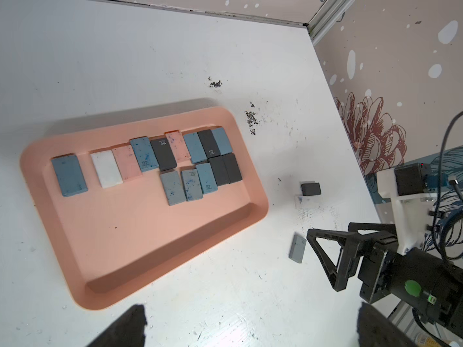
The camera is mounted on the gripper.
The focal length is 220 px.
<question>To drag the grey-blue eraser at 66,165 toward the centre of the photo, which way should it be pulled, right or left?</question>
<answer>Right</answer>
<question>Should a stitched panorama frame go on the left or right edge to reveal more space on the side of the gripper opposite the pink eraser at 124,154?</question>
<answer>Right</answer>
